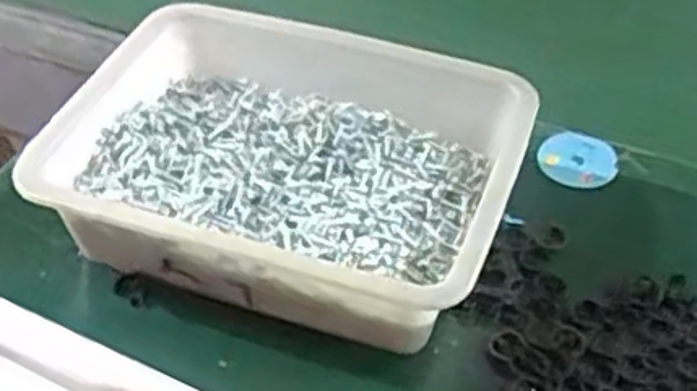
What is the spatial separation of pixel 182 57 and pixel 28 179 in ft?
0.490

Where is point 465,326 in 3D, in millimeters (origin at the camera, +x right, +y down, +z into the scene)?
(60, 67, 489)

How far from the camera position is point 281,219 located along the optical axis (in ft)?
1.638

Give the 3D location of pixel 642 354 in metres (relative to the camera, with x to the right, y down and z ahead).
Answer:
(0.145, 0.079, 0.471)

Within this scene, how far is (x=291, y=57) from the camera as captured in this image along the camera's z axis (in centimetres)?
57.4

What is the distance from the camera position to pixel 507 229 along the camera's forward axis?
0.537 metres

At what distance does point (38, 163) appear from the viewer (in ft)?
1.550

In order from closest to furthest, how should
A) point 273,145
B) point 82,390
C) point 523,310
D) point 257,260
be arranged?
point 82,390 < point 257,260 < point 523,310 < point 273,145

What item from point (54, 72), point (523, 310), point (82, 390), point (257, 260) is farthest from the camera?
point (54, 72)

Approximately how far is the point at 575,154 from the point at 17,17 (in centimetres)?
50.8

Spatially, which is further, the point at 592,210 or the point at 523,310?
the point at 592,210

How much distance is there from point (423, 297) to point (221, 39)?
240 mm

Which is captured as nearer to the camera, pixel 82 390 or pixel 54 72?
pixel 82 390

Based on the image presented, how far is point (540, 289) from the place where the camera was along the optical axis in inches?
19.59

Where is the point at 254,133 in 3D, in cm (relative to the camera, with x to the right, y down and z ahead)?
(-5.5, -3.6, 55.6)

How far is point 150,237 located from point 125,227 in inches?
0.54

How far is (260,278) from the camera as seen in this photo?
458 millimetres

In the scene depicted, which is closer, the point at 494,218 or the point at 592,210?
the point at 494,218

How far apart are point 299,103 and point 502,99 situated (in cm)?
12.0

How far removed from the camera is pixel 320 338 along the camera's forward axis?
478mm

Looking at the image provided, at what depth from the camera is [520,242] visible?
1.743ft

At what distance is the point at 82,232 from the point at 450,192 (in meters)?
0.200

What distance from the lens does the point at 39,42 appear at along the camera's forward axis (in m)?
0.807
